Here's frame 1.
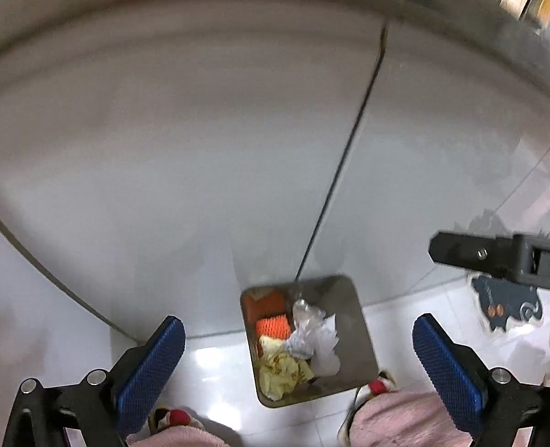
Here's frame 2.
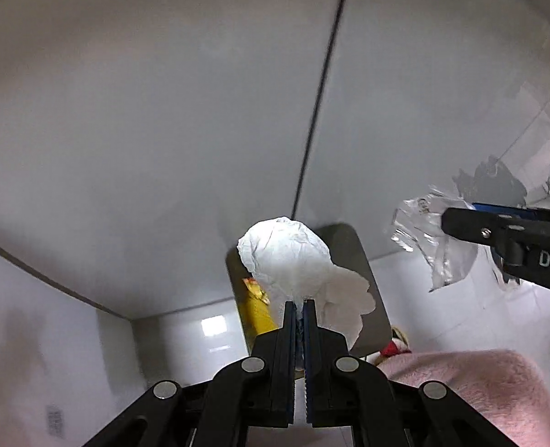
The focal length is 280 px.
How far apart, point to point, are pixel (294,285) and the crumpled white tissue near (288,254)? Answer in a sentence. Pixel (294,285) and the crumpled white tissue near (288,254) are 0.6 in apart.
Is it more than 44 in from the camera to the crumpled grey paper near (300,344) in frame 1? No
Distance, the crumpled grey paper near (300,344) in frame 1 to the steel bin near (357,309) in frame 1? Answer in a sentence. The steel bin near (357,309) in frame 1 lies at a distance from the crumpled grey paper near (300,344) in frame 1 of about 5.2 in.
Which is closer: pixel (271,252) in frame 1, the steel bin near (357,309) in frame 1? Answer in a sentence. Looking at pixel (271,252) in frame 1 and the steel bin near (357,309) in frame 1, the camera sits closer to pixel (271,252) in frame 1.
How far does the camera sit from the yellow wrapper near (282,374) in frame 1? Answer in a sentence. The distance between the lens and the yellow wrapper near (282,374) in frame 1 is 17.7 in.
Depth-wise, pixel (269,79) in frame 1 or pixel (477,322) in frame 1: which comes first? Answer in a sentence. In the depth comparison of pixel (269,79) in frame 1 and pixel (477,322) in frame 1, the closer one is pixel (269,79) in frame 1.
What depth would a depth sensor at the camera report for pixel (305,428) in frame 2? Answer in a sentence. The estimated depth of pixel (305,428) in frame 2 from the camera is 22.1 in.
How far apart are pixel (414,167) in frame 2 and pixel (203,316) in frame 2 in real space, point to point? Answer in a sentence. The distance from pixel (414,167) in frame 2 to pixel (203,316) in frame 2 is 23.1 in.
